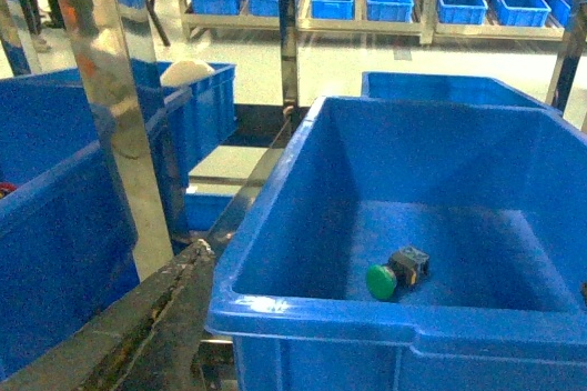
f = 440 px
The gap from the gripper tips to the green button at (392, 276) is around 15.7 in.
